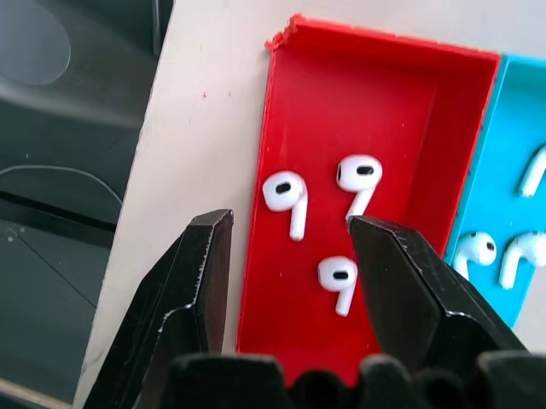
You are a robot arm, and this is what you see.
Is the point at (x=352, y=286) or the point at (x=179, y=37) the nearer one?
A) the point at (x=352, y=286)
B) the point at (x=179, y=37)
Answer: B
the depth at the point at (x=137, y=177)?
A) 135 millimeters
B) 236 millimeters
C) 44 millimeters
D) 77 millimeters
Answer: A
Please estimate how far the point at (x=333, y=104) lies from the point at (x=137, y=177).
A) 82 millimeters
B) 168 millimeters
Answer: A
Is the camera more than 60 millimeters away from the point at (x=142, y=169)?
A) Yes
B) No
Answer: A
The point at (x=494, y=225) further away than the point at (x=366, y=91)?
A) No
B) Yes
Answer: B
